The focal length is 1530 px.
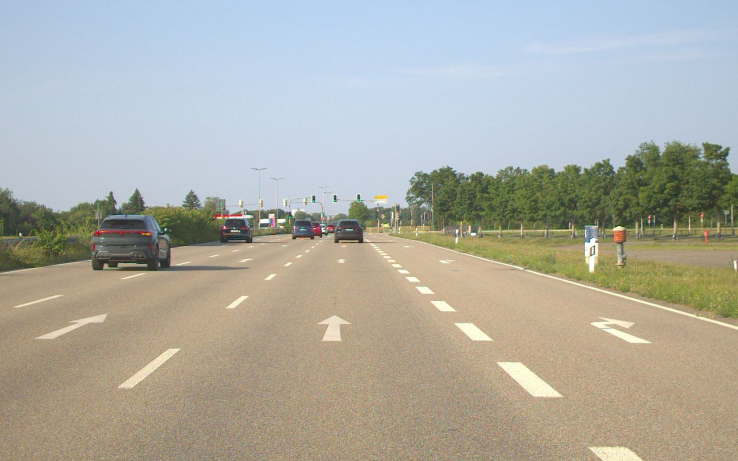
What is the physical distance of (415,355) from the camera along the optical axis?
16.8 metres

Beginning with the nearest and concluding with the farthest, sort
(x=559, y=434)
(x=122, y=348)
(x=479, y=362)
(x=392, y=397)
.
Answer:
(x=559, y=434), (x=392, y=397), (x=479, y=362), (x=122, y=348)

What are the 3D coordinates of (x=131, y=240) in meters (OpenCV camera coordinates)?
(-6.51, 0.27, 41.88)

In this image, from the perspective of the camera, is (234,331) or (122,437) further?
(234,331)

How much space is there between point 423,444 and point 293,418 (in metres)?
1.65

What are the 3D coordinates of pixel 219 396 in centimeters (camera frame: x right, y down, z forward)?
(-126, 139, 1288)

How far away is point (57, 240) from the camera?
171 ft

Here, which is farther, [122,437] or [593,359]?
[593,359]

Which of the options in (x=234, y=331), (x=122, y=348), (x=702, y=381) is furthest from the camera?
(x=234, y=331)

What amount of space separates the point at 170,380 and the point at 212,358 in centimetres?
217

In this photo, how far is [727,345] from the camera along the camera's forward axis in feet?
60.8

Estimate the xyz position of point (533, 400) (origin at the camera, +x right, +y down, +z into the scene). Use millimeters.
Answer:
(1380, 1410, 12801)

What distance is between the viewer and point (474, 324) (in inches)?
840

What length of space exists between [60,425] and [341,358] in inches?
225

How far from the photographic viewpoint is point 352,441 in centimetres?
1049

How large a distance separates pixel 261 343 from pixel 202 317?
4.52 m

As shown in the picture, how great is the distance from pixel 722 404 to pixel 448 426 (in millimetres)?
2734

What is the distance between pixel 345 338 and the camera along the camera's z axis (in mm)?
18985

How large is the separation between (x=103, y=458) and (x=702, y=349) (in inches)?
388

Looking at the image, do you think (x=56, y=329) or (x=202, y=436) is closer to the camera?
(x=202, y=436)

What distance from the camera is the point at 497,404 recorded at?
12.4 meters

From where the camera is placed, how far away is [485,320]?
2228cm

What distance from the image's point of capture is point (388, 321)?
2206cm
